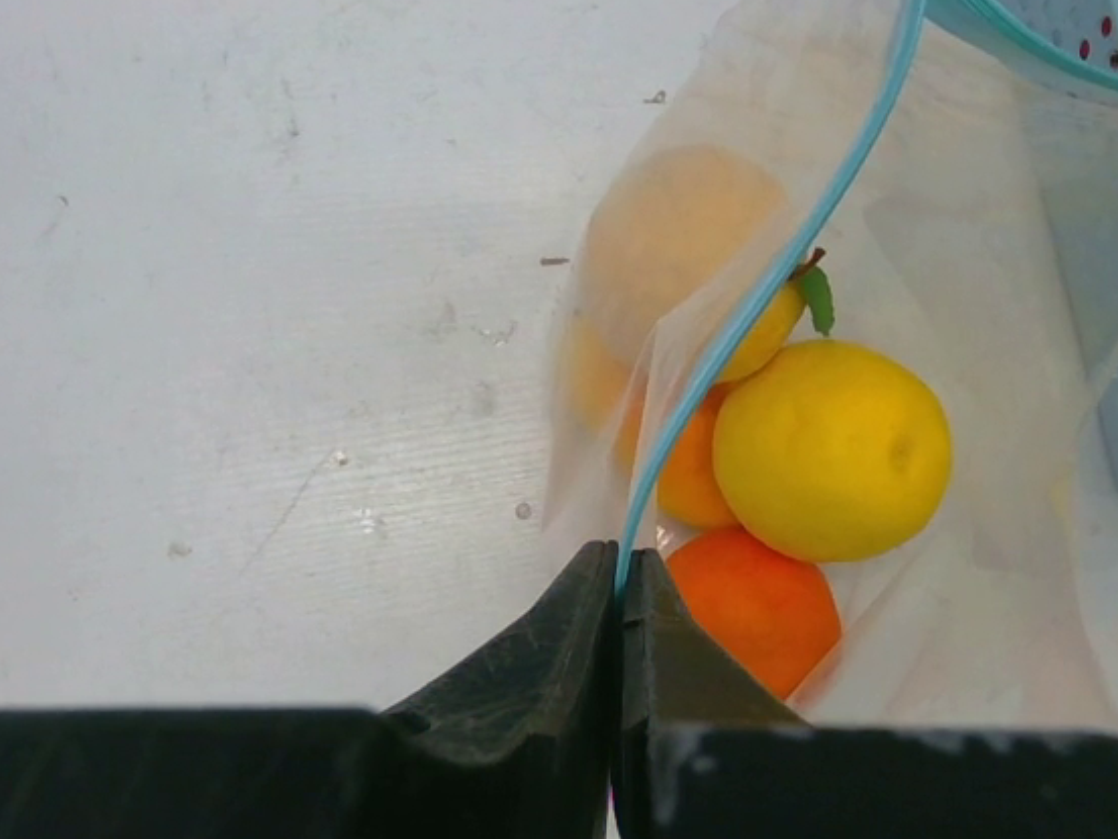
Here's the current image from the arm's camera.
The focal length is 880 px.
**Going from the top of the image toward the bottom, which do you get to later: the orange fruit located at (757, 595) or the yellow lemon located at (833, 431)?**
The orange fruit.

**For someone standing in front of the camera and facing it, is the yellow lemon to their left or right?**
Left.

